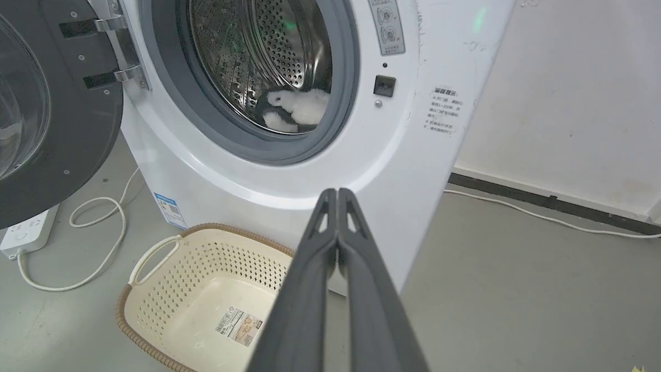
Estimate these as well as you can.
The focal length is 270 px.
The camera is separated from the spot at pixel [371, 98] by 32.2 centimeters.
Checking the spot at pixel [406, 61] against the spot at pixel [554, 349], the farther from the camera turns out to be the spot at pixel [554, 349].
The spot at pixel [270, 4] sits 62.8 centimeters from the camera.
